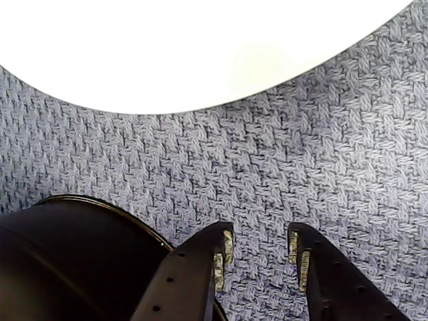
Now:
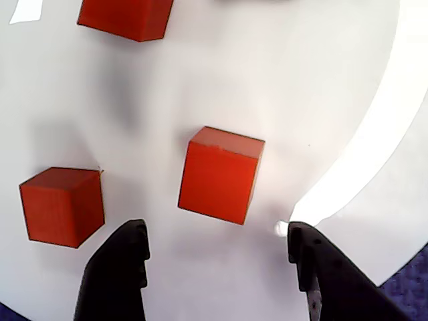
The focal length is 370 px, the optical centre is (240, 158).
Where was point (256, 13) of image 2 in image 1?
out of view
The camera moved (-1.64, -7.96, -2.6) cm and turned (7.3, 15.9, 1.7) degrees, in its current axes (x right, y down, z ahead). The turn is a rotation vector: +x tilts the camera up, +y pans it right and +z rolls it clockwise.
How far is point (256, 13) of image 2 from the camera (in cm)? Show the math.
Match in image 1: out of view, so can't triangulate
Estimated depth ≈ 11.2 cm
